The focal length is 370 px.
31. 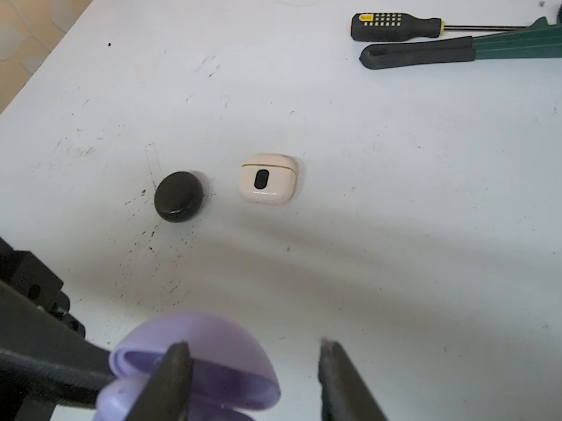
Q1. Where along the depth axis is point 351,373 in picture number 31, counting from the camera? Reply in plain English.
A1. I'd say 9 cm.

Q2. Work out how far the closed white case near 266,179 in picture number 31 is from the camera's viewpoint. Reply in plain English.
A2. About 33 cm from the camera.

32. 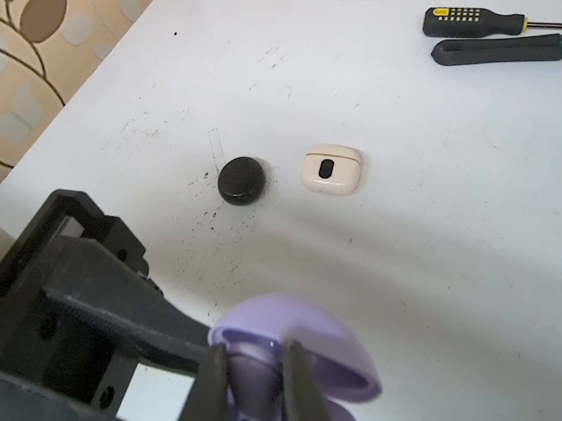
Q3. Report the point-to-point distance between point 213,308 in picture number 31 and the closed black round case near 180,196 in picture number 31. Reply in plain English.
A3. Approximately 10 cm.

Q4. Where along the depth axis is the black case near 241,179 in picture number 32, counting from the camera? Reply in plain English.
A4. 37 cm or so.

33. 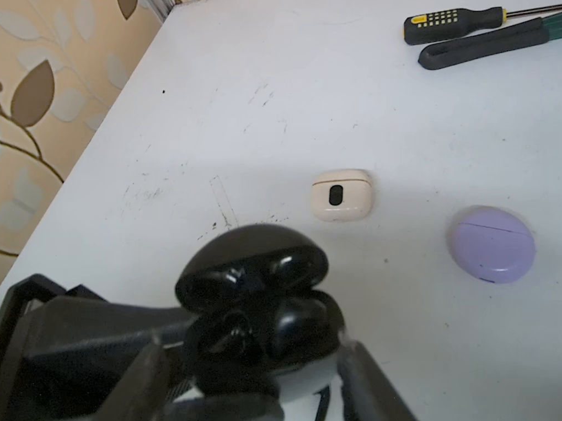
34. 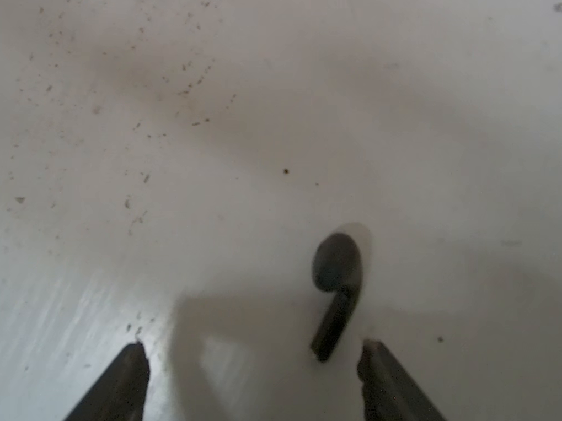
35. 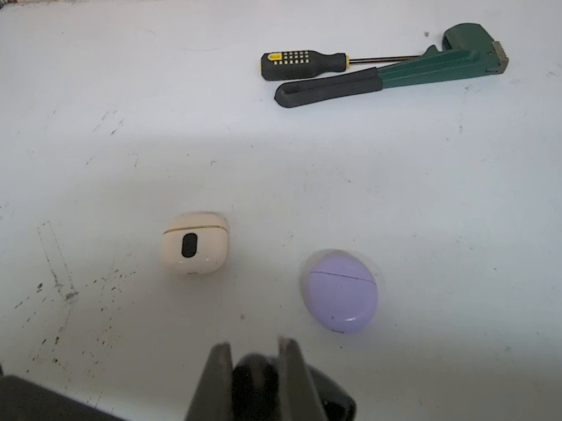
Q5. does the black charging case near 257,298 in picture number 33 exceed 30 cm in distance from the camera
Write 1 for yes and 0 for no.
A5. 0

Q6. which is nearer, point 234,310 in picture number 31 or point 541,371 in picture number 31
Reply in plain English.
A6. Point 541,371 in picture number 31 is closer to the camera.

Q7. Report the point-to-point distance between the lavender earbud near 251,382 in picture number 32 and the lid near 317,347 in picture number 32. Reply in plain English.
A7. Looks like 2 cm.

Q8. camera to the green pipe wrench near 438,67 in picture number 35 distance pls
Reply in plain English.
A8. Maybe 36 cm.

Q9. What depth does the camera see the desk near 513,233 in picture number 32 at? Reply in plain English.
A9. Somewhere near 30 cm.

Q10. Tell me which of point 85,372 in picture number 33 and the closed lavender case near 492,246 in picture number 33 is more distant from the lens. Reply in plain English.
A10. The closed lavender case near 492,246 in picture number 33 is further away.

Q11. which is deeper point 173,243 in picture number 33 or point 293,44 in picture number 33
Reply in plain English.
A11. The farther one is point 293,44 in picture number 33.

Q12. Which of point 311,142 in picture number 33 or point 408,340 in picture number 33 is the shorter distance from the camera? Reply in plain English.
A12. I'd say point 408,340 in picture number 33.

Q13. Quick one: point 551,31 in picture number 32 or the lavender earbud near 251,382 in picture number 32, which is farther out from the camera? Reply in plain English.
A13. The farther one is point 551,31 in picture number 32.

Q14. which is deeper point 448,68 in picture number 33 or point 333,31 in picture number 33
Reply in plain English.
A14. That's point 333,31 in picture number 33.

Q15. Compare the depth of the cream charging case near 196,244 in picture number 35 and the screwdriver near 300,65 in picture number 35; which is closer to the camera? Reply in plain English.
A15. The cream charging case is closer to the camera.

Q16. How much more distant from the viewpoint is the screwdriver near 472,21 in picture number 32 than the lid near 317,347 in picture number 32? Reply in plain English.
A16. The gap is 27 cm.

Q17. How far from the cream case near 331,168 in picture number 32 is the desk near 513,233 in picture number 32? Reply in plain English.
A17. Somewhere around 14 cm.

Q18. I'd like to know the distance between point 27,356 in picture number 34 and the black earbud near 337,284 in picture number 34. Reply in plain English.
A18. Around 10 cm.

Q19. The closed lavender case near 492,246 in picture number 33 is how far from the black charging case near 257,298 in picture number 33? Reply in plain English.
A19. Straight line: 22 cm.

